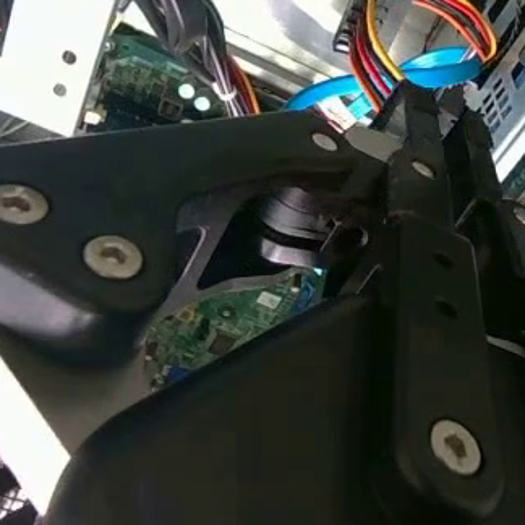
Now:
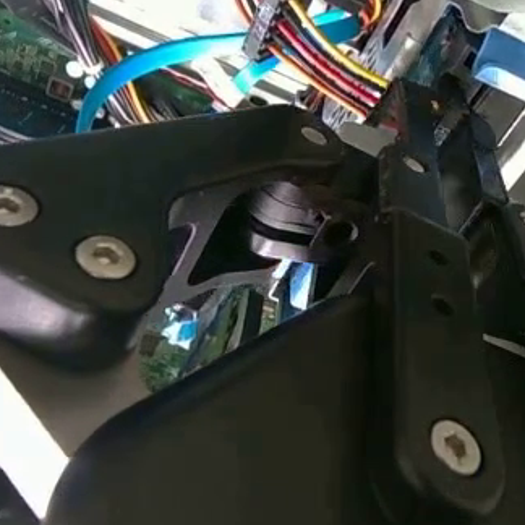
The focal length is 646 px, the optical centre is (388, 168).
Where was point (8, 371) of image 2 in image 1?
on the gripper
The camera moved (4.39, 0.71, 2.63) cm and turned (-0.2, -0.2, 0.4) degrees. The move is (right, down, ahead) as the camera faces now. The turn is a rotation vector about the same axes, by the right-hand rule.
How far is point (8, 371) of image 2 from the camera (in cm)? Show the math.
Match in image 1: it moves with the camera, so can't triangulate
Depth: about 6.3 cm
